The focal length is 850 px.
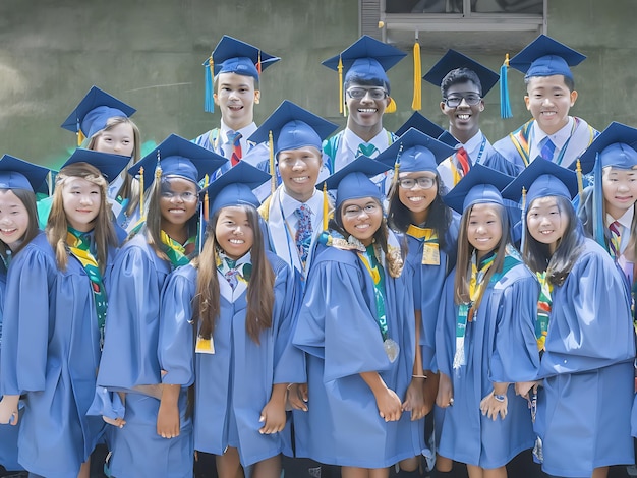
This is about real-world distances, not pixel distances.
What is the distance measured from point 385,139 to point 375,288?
4.50 feet

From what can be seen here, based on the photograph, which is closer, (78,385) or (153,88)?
(78,385)

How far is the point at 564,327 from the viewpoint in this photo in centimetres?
380

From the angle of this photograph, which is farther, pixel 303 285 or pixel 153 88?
pixel 153 88

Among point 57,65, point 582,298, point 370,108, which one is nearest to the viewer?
point 582,298

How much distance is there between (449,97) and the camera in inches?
206

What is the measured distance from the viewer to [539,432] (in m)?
3.82

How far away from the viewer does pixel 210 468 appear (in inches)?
174

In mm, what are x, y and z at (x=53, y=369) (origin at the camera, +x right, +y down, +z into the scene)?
(-1215, 599, 3873)

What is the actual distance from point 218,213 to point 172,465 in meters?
1.18

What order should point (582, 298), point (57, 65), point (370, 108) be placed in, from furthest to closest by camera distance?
point (57, 65), point (370, 108), point (582, 298)

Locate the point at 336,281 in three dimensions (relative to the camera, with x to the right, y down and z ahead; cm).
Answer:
(8, 19, 386)

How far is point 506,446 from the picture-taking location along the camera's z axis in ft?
12.6

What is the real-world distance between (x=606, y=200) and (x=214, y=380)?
2.04 m

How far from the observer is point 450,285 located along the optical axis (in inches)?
159

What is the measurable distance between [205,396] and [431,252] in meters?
1.28

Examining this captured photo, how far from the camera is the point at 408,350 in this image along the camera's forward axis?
13.1 feet

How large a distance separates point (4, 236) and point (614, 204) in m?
2.88

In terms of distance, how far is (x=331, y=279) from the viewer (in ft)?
12.7

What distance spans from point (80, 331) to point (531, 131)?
2.94 m

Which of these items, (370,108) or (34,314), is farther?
(370,108)

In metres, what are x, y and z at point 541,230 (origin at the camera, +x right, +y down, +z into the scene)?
(1.03, -0.04, 3.89)

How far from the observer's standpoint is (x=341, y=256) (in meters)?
3.90
